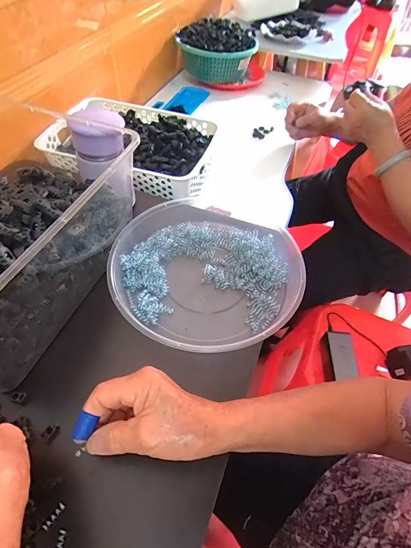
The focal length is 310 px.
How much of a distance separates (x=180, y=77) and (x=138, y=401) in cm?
103.2

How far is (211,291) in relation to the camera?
404mm

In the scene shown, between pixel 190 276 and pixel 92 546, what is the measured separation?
289 mm

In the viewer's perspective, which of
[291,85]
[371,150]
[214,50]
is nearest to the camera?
[371,150]

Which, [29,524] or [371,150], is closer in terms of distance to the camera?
[29,524]

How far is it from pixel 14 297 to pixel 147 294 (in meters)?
0.149

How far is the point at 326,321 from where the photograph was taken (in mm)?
689

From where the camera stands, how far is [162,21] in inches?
37.61

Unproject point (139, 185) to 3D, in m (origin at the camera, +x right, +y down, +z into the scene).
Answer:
(-0.118, -0.158, 0.562)

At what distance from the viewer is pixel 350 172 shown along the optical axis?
2.480 feet

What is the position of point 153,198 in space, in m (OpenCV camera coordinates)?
(-0.085, -0.124, 0.517)

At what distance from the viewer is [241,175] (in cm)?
96.5

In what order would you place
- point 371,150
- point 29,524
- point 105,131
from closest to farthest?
point 29,524 → point 105,131 → point 371,150

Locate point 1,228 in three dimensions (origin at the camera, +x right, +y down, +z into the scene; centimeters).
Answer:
(-17.6, -4.0, 27.2)

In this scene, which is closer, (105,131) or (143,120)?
(105,131)

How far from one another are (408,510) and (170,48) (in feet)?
4.060

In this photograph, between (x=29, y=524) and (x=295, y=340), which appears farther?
(x=295, y=340)

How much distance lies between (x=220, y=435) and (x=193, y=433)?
22 mm

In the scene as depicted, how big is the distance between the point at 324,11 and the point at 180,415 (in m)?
1.704

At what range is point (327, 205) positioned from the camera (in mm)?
786

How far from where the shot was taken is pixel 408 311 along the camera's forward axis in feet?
3.279

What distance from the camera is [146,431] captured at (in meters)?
0.238

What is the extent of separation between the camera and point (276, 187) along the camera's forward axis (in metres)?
0.965
